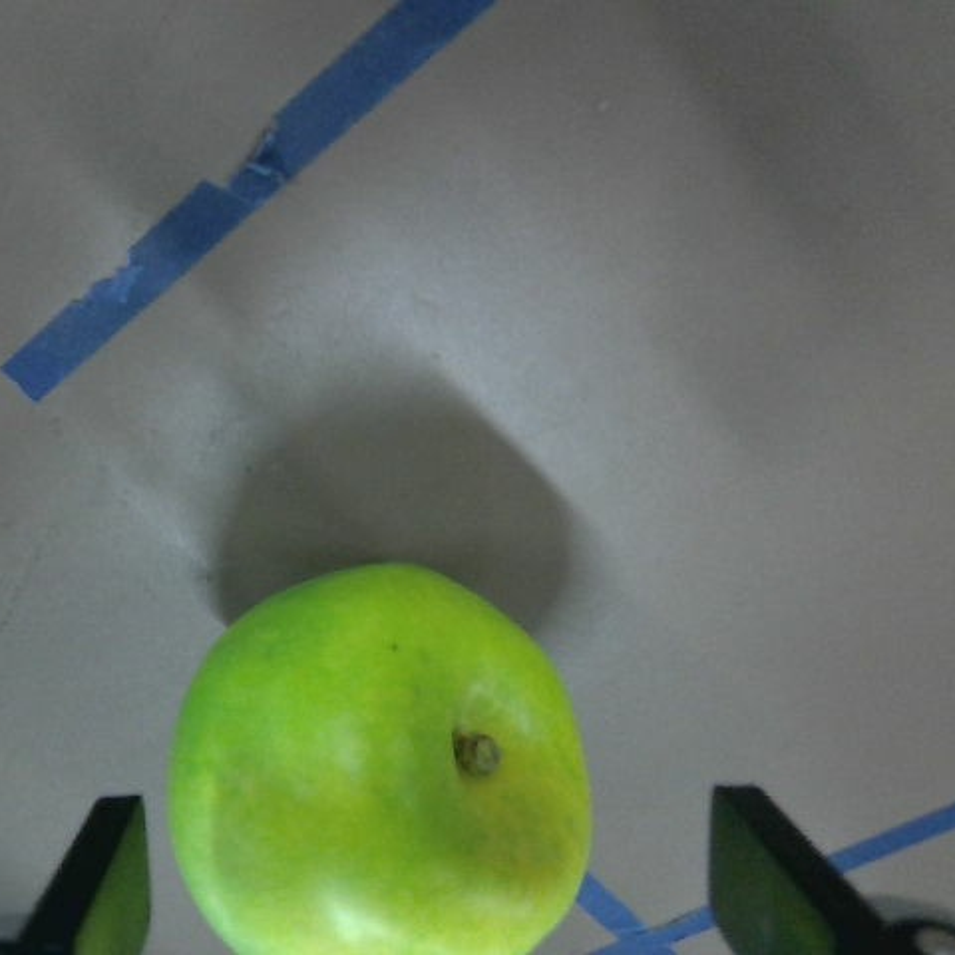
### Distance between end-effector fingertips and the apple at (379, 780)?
about 1.3 cm

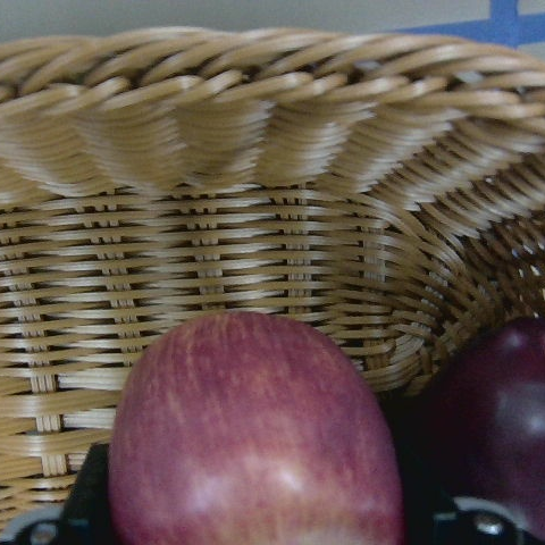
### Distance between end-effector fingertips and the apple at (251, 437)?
about 4.5 cm

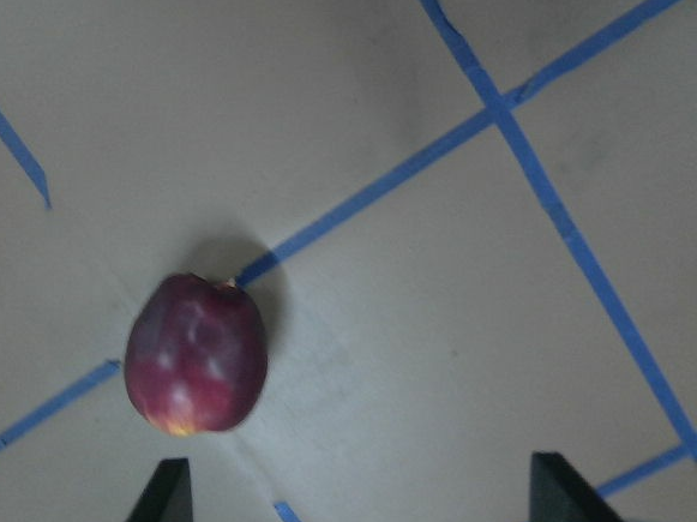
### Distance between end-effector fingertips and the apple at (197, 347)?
about 14.6 cm

